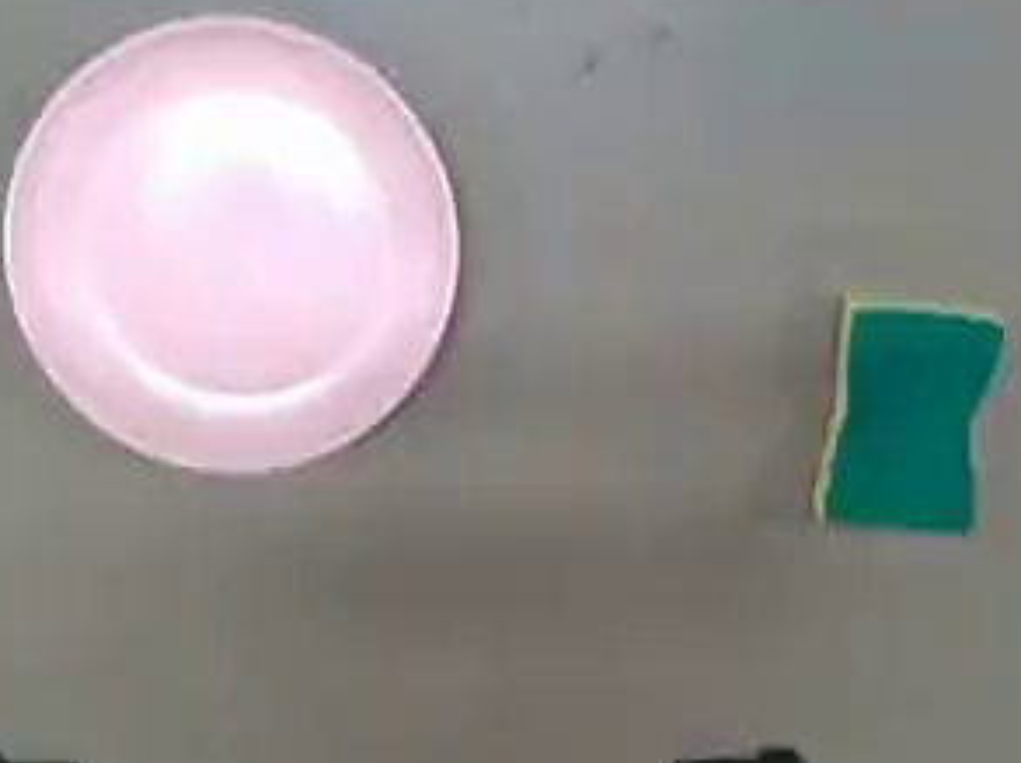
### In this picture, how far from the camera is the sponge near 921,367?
Roughly 605 mm

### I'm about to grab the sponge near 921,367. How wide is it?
Roughly 67 mm

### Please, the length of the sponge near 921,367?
Roughly 105 mm

